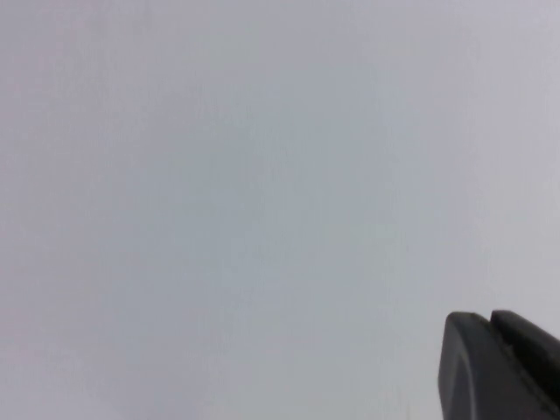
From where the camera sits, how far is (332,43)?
475 millimetres

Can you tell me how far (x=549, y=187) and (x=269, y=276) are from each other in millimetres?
282

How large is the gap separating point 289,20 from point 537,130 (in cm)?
25.3

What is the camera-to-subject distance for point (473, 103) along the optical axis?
493 mm

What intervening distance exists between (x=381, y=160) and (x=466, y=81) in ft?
0.340

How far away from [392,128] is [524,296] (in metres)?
0.215

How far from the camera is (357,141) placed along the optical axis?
494 millimetres

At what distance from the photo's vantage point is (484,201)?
51.1 cm

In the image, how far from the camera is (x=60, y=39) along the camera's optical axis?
1.525ft

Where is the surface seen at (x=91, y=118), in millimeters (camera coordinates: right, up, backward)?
(-167, 89, -481)

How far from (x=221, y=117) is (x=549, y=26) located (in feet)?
1.013

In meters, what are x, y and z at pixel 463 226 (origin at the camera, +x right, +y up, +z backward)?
(0.181, -0.009, -0.515)

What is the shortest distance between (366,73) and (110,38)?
0.229m

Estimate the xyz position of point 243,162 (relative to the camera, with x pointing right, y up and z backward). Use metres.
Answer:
(-0.031, 0.051, -0.493)

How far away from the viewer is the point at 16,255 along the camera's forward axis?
0.501 m

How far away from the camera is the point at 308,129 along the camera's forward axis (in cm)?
49.0

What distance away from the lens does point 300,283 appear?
51.8cm

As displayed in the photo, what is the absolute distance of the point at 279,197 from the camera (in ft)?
1.645
